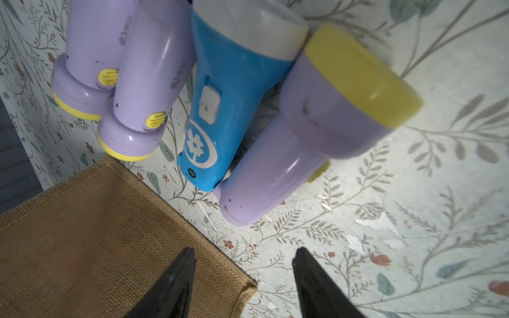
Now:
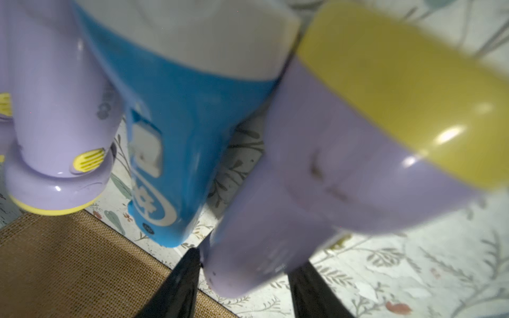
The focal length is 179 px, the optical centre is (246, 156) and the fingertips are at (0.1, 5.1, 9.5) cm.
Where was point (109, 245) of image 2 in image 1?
[147, 202]
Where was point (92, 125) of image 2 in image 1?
[164, 93]
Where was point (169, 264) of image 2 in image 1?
[193, 222]
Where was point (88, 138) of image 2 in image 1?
[159, 102]
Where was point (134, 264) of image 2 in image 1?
[165, 219]
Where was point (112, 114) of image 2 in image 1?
[178, 86]
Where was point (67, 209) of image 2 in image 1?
[133, 156]
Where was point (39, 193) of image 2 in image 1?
[120, 139]
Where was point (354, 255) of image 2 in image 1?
[345, 209]
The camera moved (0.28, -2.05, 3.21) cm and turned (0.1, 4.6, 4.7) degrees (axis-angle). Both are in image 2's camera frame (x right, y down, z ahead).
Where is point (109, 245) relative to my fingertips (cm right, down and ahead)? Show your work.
Same point in image 1: (147, 202)
Lens distortion: small
With the camera's turn undone = (147, 202) rotated by (-0.1, -4.6, -4.7) degrees = (132, 214)
Parallax in y = 214 - 245 = -31 px
Pixels from centre = 214 - 156 = 58 px
Depth = (focal length · move down - pixels from centre · move ahead) / parallax = (179 · (-2.05) - 58 · 3.21) / (-31) = (-366.95 - 186.18) / (-31) = -553.13 / (-31) = 17.8 cm
Right of the camera ≈ -13.7 cm
Down from the camera ≈ 8.3 cm
Offset = (right, down, depth) - fingertips = (-13.7, 8.3, 17.8) - (0.1, 5.1, 9.5) = (-13.8, 3.2, 8.3) cm
Is that point where the fingertips would close? no
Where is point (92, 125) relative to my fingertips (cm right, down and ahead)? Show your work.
Same point in image 1: (164, 93)
Lens distortion: small
With the camera's turn undone = (164, 93) rotated by (-0.1, -4.6, -4.7) degrees = (141, 98)
Parallax in x = 141 - 92 = 49 px
Pixels from centre = 141 - 246 = -105 px
Depth = (focal length · move right - pixels from centre · move ahead) / parallax = (179 · 0.28 - (-105) · 3.21) / 49 = (50.12 - (-337.05)) / 49 = 387.17 / 49 = 7.9 cm
Right of the camera = (x - centre x) · depth / focal length = (92 - 246) · 7.9 / 179 = -6.8 cm
Down from the camera = (y - centre y) · depth / focal length = (125 - 156) · 7.9 / 179 = -1.4 cm
Offset = (right, down, depth) - fingertips = (-6.8, -1.4, 7.9) - (0.1, 5.1, 9.5) = (-6.9, -6.5, -1.6) cm
Is that point where the fingertips would close? no
